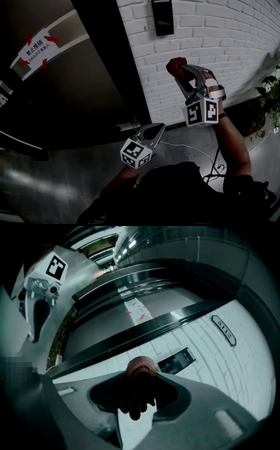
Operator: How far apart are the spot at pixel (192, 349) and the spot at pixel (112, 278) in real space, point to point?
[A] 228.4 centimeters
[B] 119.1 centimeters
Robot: A
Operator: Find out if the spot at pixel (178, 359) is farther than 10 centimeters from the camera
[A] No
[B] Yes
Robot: B
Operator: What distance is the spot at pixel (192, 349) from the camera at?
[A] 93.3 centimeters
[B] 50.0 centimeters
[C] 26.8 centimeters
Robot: C
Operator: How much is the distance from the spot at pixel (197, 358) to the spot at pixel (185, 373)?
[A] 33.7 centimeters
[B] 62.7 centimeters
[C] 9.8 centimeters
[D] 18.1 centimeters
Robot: C
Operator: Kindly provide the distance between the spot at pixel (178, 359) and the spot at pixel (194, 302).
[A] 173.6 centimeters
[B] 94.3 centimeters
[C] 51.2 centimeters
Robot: B
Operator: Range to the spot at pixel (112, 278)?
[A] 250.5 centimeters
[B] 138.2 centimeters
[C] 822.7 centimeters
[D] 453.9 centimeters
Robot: B
